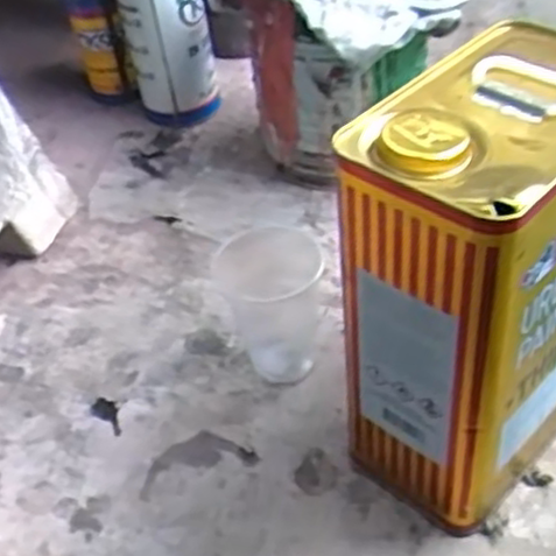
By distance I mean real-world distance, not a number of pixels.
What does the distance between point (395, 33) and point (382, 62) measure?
0.097ft

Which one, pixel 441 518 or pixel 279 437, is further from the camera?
pixel 279 437

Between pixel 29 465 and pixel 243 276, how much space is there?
0.737 ft

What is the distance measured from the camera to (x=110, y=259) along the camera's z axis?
75.0 cm

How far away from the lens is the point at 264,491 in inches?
21.95

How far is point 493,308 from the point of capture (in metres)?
0.387

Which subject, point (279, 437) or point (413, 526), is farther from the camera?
point (279, 437)

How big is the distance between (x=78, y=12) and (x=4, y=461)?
1.629 ft

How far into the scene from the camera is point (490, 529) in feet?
1.684

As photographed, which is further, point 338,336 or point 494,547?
point 338,336

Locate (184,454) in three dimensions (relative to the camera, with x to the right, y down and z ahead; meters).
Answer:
(-0.065, 0.122, 0.584)

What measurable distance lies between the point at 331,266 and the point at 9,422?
0.935ft

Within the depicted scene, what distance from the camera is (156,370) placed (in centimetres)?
64.6

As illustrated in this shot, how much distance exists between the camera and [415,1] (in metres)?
0.638

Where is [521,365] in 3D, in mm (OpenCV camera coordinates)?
(128, 46, 438)

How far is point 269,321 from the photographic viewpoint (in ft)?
2.191

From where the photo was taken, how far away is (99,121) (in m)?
0.931

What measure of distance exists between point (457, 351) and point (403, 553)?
165mm

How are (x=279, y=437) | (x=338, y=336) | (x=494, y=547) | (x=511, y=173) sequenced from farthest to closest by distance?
1. (x=338, y=336)
2. (x=279, y=437)
3. (x=494, y=547)
4. (x=511, y=173)

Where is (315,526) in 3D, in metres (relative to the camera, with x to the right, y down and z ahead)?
(0.024, 0.158, 0.534)

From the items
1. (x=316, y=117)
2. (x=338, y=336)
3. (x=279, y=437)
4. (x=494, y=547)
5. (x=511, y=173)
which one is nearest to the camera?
(x=511, y=173)

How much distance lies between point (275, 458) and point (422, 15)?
13.72 inches

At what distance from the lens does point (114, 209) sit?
0.792 m
